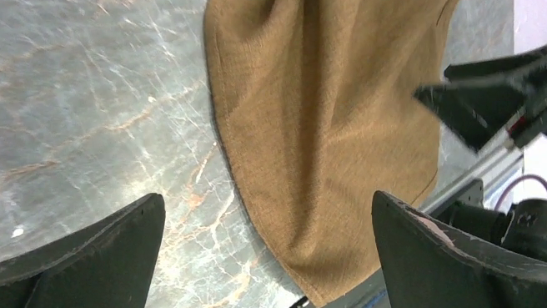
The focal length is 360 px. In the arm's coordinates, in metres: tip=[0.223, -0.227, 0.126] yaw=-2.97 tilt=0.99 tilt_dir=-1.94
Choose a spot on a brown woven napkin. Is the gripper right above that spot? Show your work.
Brown woven napkin: at (328, 22)
Where the gripper would land: (158, 173)
Gap right in the picture: about 0.138 m
Gap up in the picture: about 0.116 m
Picture right, in the arm's axes = (cos(yaw), sin(yaw)) = (cos(-2.97), sin(-2.97)) = (-0.985, -0.171)
Picture up, in the arm's axes = (-sin(yaw), cos(yaw)) = (0.171, -0.985)
Move = gap right * picture right + gap up * picture up = 0.138 * (-0.985, -0.171) + 0.116 * (0.171, -0.985) = (-0.116, -0.138) m
Target = tip + move = (0.223, -0.227) + (-0.116, -0.138) = (0.107, -0.365) m
Distance to move = sqrt((-0.116)^2 + (-0.138)^2) = 0.180 m
Lined up (within 0.02 m)? 0.180 >= 0.02, so no
